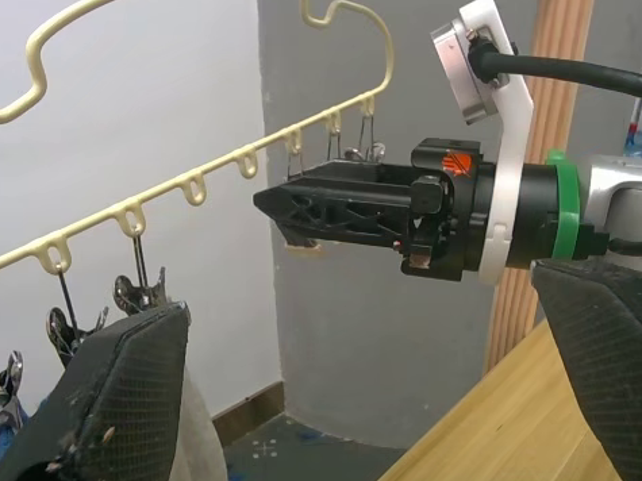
From the lens, the point at (629, 301) is about 7.6 cm away.
Relative to the camera, the point at (630, 187) sits at a depth of 19.7 cm.
The z-distance from the camera to the point at (549, 281) is 10.1 cm.
Of the pair the point at (548, 418) and the point at (129, 395), the one farther out is the point at (548, 418).
From the lens, the point at (619, 229) is about 20.2 cm away.
The vector from the point at (630, 187) to the point at (316, 203) has a length of 11.8 cm.
